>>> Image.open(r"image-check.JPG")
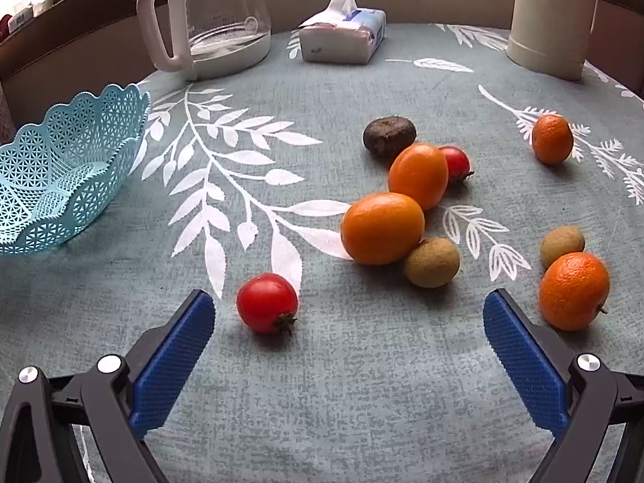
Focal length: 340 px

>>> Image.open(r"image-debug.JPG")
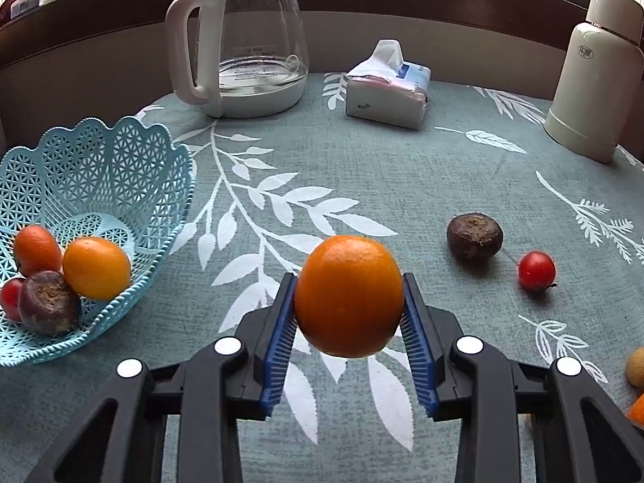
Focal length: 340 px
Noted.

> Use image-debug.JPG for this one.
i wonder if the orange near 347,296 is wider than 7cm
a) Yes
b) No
b) No
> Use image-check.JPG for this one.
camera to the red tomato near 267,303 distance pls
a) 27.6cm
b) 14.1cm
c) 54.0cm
b) 14.1cm
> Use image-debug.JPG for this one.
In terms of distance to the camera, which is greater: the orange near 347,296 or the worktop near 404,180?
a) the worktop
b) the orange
a) the worktop
